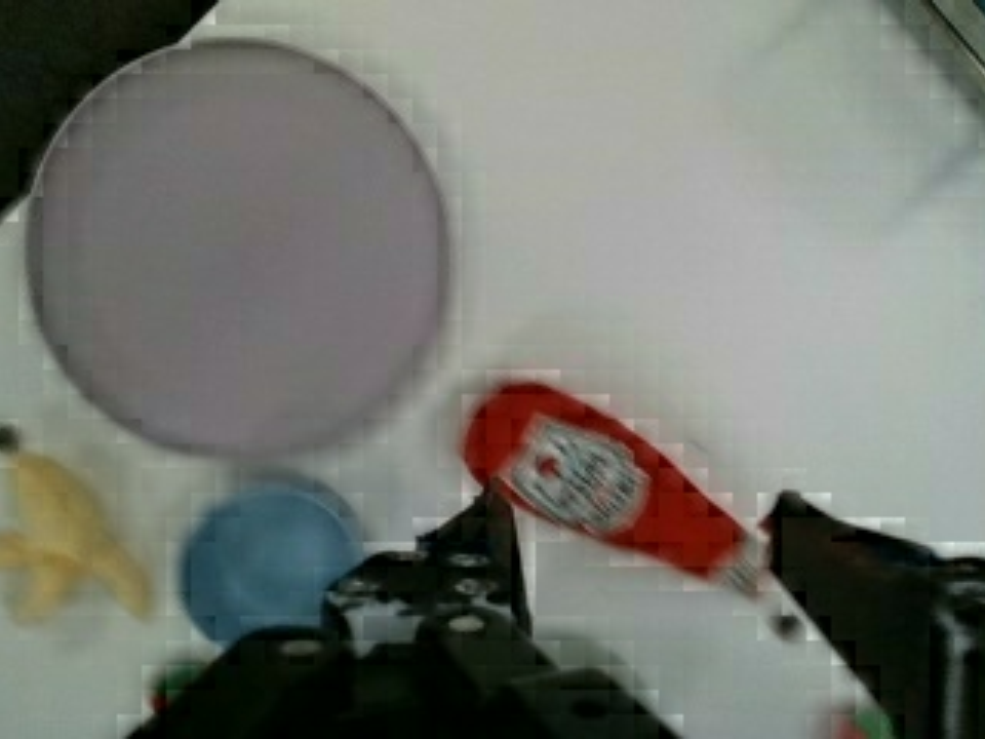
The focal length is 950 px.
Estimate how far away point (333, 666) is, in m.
0.101
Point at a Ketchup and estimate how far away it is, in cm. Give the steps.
Location: (604, 494)
Edge pixels: (470, 414), (754, 555)
Apparent size = √((754 − 470)² + (555 − 414)²) = 317 px
True size ≈ 18.8 cm
Distance from the camera = focal length × true size / apparent size = 950 × 18.8 / 317 = 56.3 cm
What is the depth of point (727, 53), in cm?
59.0
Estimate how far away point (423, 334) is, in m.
0.578
